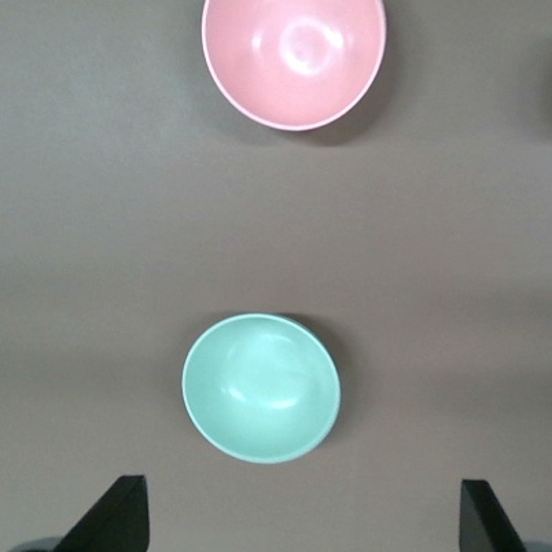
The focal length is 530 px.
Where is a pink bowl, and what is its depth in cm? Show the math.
Position in the image: (293, 33)
Opposite edges: (203, 48), (383, 48)
Size in pixels = 383 - 203 = 180 px
Actual size ≈ 13.4 cm
Depth = focal length × actual size / size in pixels = 530 × 13.4 / 180 = 39.5 cm
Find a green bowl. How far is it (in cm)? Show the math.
Position in the image: (260, 378)
Opposite edges: (205, 332), (317, 444)
Size in pixels = √((317 - 205)² + (444 - 332)²) = 158 px
Actual size ≈ 14.0 cm
Depth = focal length × actual size / size in pixels = 530 × 14.0 / 158 = 47.0 cm
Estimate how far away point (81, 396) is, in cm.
52.1
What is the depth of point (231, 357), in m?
0.494
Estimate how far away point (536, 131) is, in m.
0.442
